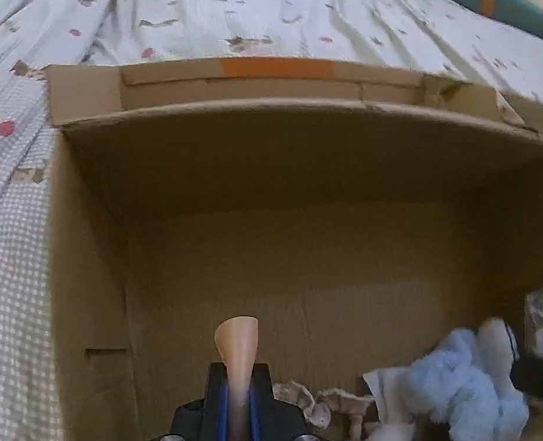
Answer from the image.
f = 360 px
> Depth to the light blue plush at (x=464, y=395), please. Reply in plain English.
The camera's distance to the light blue plush at (x=464, y=395) comes out to 16.4 cm.
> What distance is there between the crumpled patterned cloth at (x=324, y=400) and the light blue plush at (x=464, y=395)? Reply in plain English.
From the crumpled patterned cloth at (x=324, y=400) to the light blue plush at (x=464, y=395) it is 8.4 cm.
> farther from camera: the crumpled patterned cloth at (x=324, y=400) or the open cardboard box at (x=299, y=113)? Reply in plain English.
Of the crumpled patterned cloth at (x=324, y=400) and the open cardboard box at (x=299, y=113), the more distant from the viewpoint is the crumpled patterned cloth.
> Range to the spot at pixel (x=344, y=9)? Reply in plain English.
The camera's distance to the spot at pixel (x=344, y=9) comes out to 75.6 cm.
